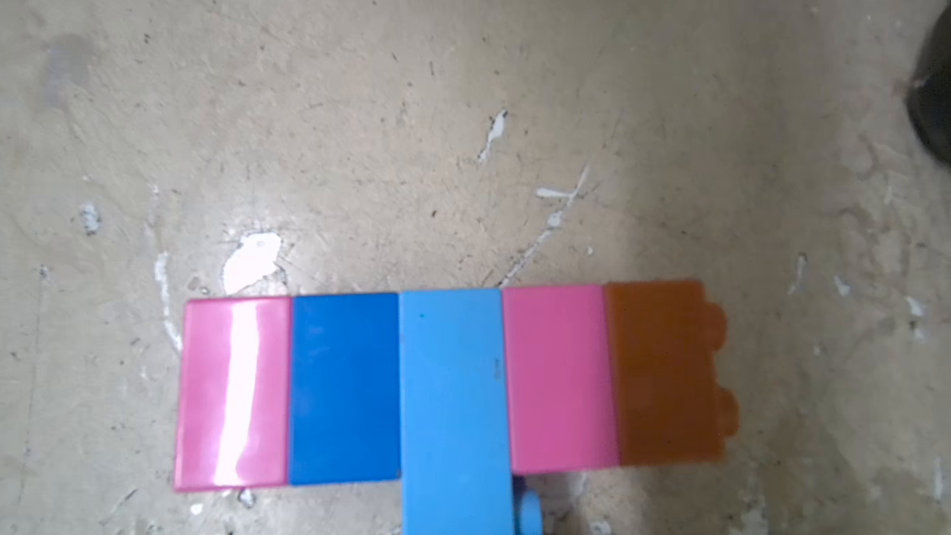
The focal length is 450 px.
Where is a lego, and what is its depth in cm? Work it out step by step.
Pixel: (343, 447)
Edge pixels: (290, 389), (398, 389)
Apparent size = 398 - 290 = 108 px
Physical size ≈ 1.9 cm
Distance = focal length × physical size / apparent size = 450 × 1.9 / 108 = 7.9 cm
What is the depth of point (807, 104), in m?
0.131
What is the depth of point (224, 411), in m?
0.079
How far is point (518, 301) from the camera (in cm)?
8.4
